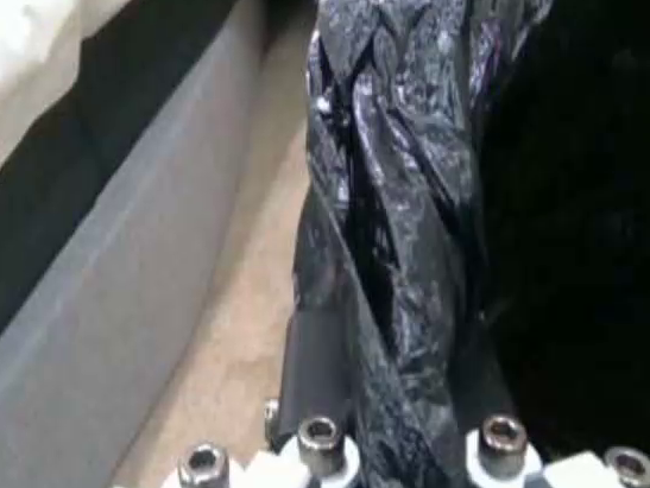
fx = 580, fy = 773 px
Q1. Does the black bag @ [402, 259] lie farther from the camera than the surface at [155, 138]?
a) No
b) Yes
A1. a) No

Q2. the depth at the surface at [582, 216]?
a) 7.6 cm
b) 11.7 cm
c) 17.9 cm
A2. c) 17.9 cm

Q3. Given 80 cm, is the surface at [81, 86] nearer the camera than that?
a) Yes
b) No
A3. a) Yes

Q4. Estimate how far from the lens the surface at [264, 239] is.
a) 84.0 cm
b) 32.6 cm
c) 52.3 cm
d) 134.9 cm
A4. a) 84.0 cm

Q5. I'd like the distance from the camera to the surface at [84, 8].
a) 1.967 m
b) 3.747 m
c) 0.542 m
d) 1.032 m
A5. c) 0.542 m

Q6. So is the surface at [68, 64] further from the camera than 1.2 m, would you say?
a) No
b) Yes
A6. a) No

